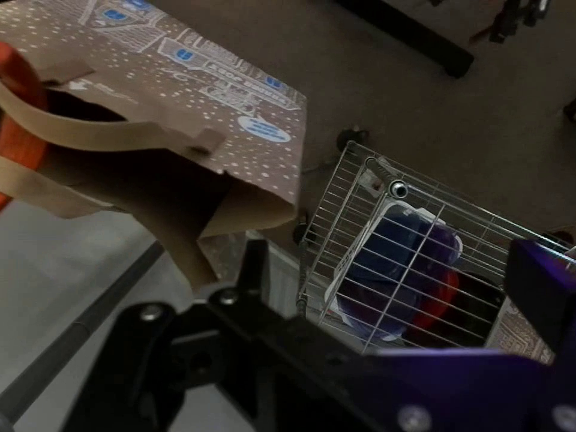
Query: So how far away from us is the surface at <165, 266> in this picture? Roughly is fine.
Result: Roughly 45 in
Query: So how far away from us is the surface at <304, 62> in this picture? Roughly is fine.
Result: Roughly 63 in
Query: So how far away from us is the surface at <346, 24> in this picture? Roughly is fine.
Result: Roughly 62 in
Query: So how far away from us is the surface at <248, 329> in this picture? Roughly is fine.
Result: Roughly 4 in
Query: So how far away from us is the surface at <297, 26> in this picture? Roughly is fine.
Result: Roughly 62 in
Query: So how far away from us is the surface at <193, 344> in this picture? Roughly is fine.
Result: Roughly 4 in
